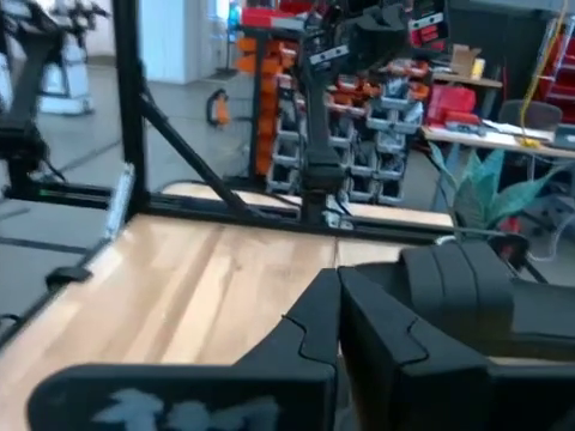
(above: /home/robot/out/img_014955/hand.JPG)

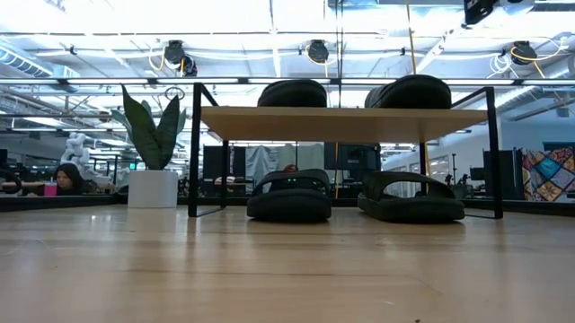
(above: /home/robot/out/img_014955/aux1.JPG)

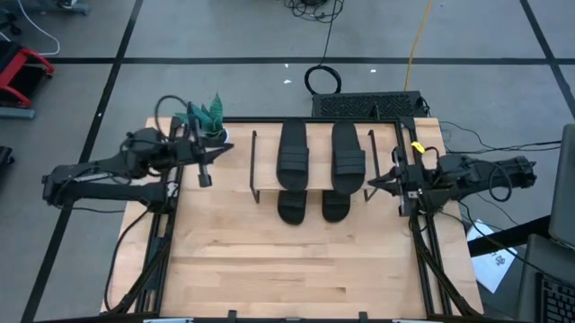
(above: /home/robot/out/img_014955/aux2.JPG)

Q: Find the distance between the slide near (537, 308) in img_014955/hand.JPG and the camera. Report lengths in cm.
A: About 33.2 cm
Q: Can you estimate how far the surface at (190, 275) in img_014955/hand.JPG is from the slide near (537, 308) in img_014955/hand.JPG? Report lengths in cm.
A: About 49.1 cm
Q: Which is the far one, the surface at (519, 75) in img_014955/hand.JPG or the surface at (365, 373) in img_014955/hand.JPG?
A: The surface at (519, 75) in img_014955/hand.JPG
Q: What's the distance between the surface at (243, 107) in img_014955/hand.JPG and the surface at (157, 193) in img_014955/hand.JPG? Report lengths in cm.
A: About 200.7 cm
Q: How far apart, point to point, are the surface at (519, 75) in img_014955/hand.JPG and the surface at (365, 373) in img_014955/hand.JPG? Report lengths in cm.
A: About 528.8 cm
